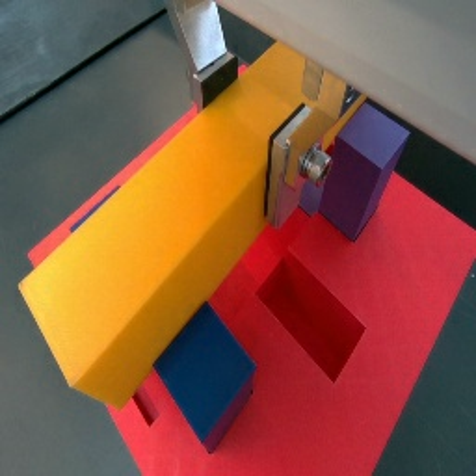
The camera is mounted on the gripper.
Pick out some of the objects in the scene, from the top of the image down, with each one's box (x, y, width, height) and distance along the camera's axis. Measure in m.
1. purple block: [320, 104, 89, 136], 0.161 m
2. red board with slots: [30, 113, 446, 363], 0.201 m
3. blue block: [154, 303, 103, 149], 0.117 m

